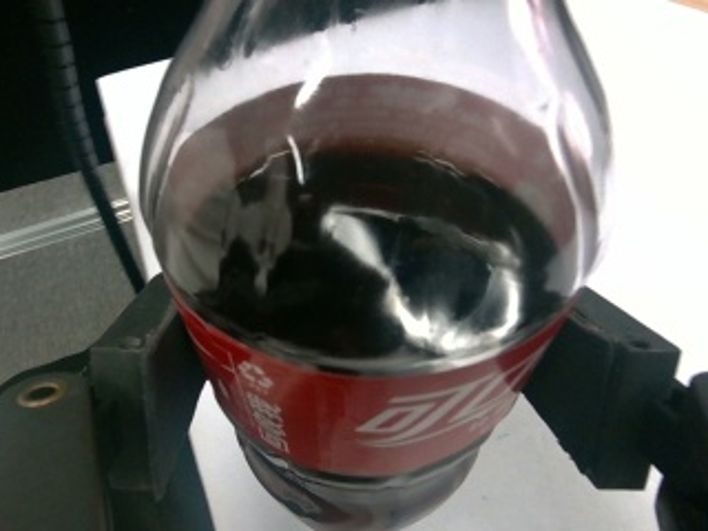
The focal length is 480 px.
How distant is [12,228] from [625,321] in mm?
1686

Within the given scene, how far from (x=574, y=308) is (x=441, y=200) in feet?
0.130

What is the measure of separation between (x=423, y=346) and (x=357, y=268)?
1.3 cm

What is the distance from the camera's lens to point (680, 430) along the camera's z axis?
0.071 meters

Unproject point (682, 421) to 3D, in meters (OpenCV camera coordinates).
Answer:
(0.045, 0.022, 0.070)

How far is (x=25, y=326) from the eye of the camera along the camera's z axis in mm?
1125

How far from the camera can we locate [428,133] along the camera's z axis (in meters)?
0.066

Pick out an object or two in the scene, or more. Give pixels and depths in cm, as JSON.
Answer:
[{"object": "bottle", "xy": [366, 222], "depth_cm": 6.3}]

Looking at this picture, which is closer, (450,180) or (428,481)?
(450,180)

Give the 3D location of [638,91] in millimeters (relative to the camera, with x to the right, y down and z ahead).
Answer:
(192, -118, 342)

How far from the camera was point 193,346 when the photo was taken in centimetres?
8.8

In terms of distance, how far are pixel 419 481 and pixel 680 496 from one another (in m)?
0.037

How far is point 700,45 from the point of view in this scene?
384 mm

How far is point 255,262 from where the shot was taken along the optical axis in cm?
6.4

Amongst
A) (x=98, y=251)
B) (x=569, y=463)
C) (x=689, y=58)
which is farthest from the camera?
(x=98, y=251)

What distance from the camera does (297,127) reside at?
0.214 feet

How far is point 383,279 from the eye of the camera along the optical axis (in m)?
0.063

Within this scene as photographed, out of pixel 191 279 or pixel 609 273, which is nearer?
pixel 191 279
